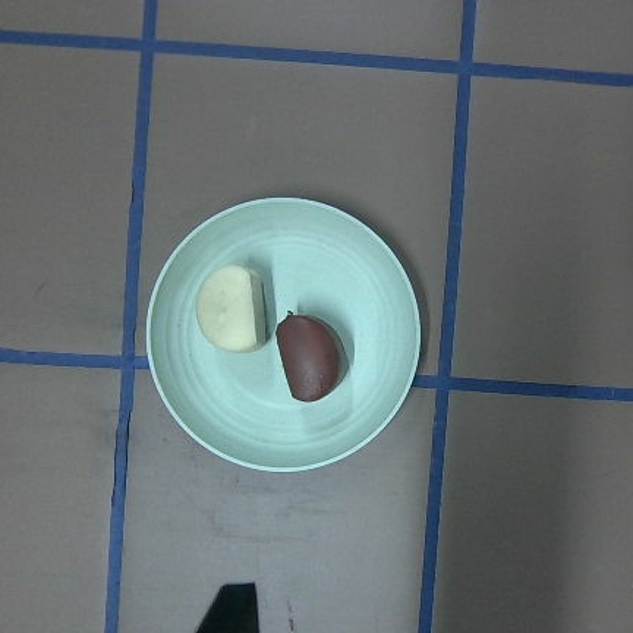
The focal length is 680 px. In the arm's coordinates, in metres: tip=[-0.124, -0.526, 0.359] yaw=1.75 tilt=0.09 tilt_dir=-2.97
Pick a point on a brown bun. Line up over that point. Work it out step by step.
Brown bun: pixel (312, 358)
Going straight down, the gripper lands at: (424, 422)
Offset right in the picture ≈ -0.080 m
Offset up in the picture ≈ 0.051 m
Picture right, in the arm's axes = (cos(yaw), sin(yaw)) = (cos(1.75), sin(1.75)) = (-0.178, 0.984)
Picture up, in the arm's axes = (-sin(yaw), cos(yaw)) = (-0.984, -0.178)
Move = offset right * picture right + offset up * picture up = -0.080 * (-0.178, 0.984) + 0.051 * (-0.984, -0.178) = (-0.036, -0.088) m
Target = tip + move = (-0.124, -0.526) + (-0.036, -0.088) = (-0.160, -0.614) m
Distance to move = sqrt((-0.036)^2 + (-0.088)^2) = 0.095 m
Lined up before the move (within 0.02 m)? 0.095 >= 0.02, so no
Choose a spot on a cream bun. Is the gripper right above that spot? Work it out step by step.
Cream bun: pixel (233, 306)
Going straight down, the gripper lands at: (424, 422)
Offset right in the picture ≈ -0.137 m
Offset up in the picture ≈ 0.088 m
Picture right, in the arm's axes = (cos(yaw), sin(yaw)) = (cos(1.75), sin(1.75)) = (-0.178, 0.984)
Picture up, in the arm's axes = (-sin(yaw), cos(yaw)) = (-0.984, -0.178)
Move = offset right * picture right + offset up * picture up = -0.137 * (-0.178, 0.984) + 0.088 * (-0.984, -0.178) = (-0.062, -0.150) m
Target = tip + move = (-0.124, -0.526) + (-0.062, -0.150) = (-0.186, -0.676) m
Distance to move = sqrt((-0.062)^2 + (-0.150)^2) = 0.162 m
Lined up (within 0.02 m)? 0.162 >= 0.02, so no
